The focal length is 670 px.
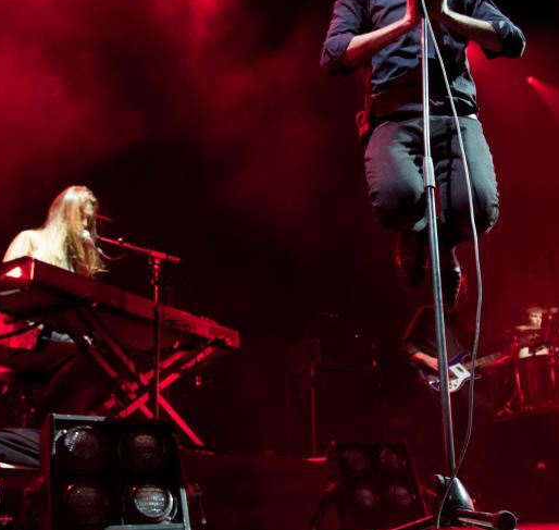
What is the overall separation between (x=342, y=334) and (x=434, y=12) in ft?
15.4

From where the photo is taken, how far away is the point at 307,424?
6.13 m

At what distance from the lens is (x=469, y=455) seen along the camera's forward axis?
4.45 metres

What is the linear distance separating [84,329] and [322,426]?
8.80 ft

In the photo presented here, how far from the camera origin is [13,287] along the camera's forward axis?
10.9ft

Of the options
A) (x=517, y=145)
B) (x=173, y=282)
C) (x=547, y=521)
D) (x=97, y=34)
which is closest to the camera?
(x=547, y=521)

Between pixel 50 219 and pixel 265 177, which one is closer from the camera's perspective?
pixel 50 219

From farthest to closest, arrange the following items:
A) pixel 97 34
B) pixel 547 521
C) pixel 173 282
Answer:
pixel 97 34 > pixel 173 282 > pixel 547 521

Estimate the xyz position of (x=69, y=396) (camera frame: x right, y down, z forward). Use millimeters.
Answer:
(-1224, 764, 4067)

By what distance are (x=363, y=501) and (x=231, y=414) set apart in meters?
3.03

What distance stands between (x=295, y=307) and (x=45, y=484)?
15.3ft

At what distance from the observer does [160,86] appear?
6267mm

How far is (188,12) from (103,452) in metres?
5.32

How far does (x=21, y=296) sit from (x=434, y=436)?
3461 millimetres

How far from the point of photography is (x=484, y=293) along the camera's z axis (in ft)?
24.2

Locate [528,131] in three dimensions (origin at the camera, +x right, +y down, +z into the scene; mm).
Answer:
(2890, -1555, 7611)

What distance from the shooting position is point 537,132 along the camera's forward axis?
761cm

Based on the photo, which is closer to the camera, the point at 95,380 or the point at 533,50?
the point at 95,380

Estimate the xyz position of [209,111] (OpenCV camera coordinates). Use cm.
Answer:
(-68, -149, 651)

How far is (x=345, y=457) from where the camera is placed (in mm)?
3092

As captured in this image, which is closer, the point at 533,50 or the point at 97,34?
the point at 97,34

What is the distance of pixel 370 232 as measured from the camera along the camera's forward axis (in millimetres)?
7120

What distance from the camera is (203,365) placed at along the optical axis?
460cm
